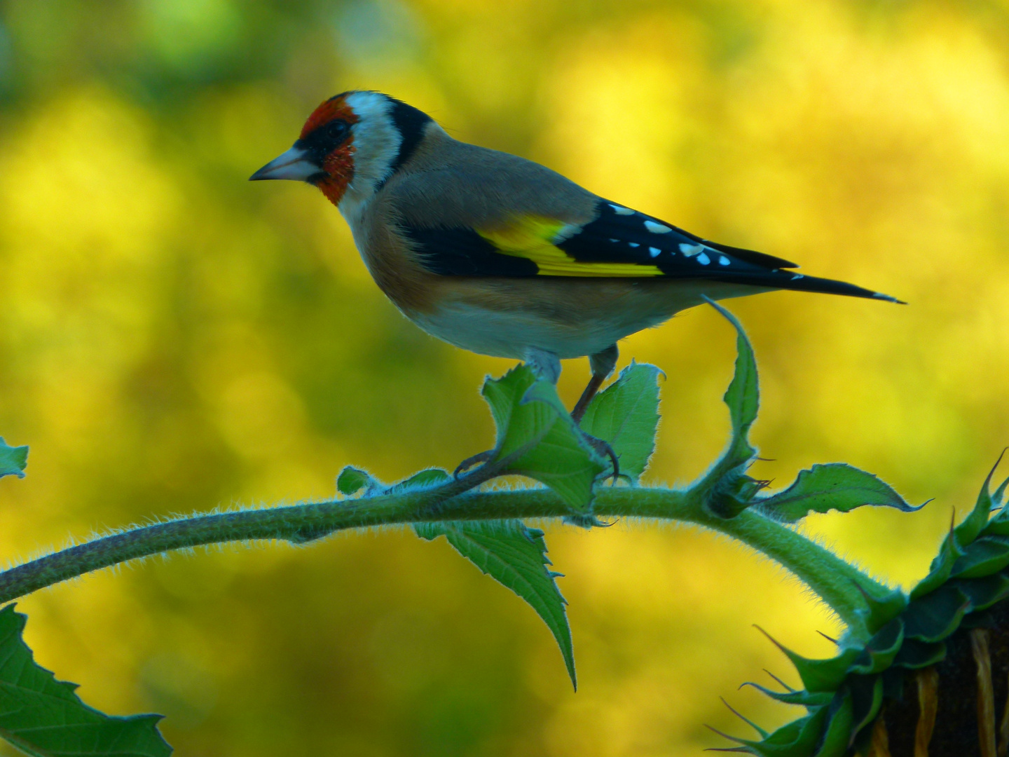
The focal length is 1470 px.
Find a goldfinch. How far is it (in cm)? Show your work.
Location: (509, 242)
Opposite edges: (272, 162), (892, 298)
Apparent span = √((892 - 272)² + (298 - 162)²) = 635 px
Actual span ≈ 13.5 cm
Depth = focal length · actual span / apparent span = 1470 · 13.5 / 635 = 31.3 cm
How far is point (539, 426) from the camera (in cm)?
21.5
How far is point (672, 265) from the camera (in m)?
0.292
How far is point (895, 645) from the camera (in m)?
0.215
